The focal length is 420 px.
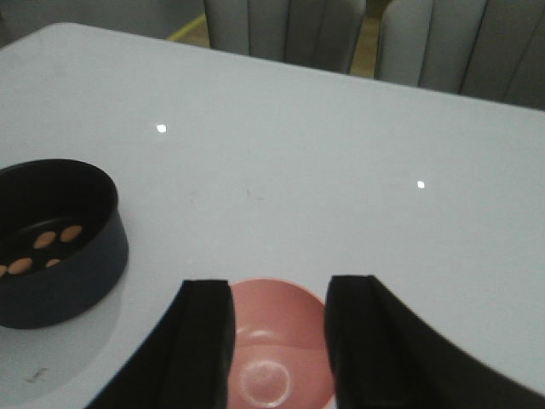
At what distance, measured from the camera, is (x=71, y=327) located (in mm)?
416

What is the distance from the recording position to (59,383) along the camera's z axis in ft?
1.230

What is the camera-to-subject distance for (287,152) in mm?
644

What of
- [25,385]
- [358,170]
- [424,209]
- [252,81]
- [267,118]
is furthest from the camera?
[252,81]

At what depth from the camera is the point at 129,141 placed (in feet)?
2.164

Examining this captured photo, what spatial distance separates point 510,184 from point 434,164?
0.337ft

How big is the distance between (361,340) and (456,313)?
0.405m

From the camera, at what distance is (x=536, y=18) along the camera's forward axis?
1006mm

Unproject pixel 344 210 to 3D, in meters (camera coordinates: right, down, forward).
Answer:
(0.098, 0.020, 0.549)

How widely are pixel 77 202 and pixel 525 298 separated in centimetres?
51.7

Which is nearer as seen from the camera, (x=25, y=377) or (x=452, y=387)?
(x=452, y=387)

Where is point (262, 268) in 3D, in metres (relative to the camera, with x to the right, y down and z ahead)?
(-0.008, 0.084, 0.474)

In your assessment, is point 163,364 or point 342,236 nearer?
point 163,364

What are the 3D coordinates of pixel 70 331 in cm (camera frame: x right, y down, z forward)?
(-19.5, 13.3, 41.4)

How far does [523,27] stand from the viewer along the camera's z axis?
3.377ft

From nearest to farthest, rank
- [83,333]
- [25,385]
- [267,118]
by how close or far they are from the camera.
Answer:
[25,385] → [83,333] → [267,118]

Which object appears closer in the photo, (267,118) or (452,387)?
(452,387)

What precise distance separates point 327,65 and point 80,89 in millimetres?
721

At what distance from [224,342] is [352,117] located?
673 mm

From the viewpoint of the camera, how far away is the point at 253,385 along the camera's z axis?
1.191 feet

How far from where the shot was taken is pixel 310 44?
127.8 centimetres

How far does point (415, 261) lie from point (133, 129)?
47.3 cm

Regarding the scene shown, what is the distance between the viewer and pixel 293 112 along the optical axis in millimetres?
731
